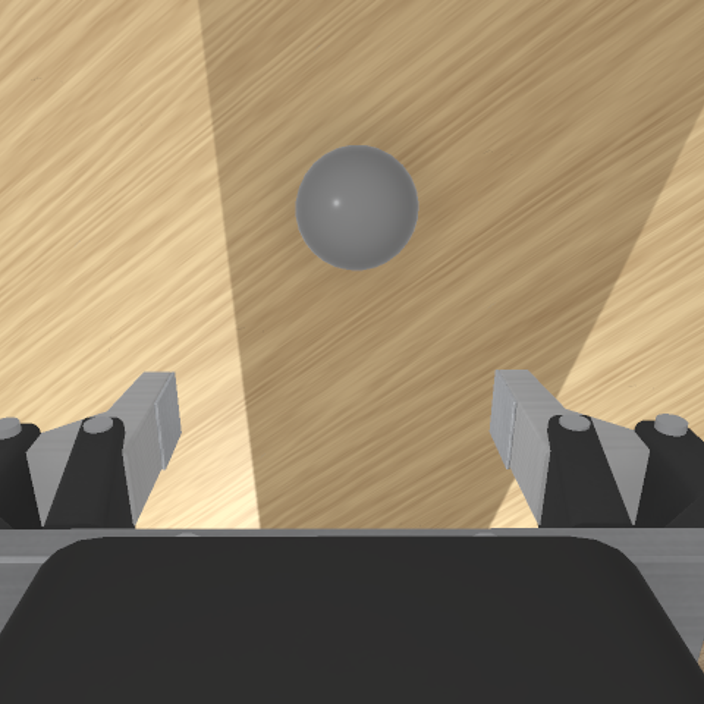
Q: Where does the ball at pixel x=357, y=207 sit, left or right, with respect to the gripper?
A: right
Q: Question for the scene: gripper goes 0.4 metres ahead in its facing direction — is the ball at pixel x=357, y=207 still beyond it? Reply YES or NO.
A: NO
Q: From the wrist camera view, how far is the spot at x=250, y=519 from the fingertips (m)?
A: about 0.355 metres
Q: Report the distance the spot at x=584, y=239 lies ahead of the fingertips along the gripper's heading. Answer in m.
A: about 0.272 metres
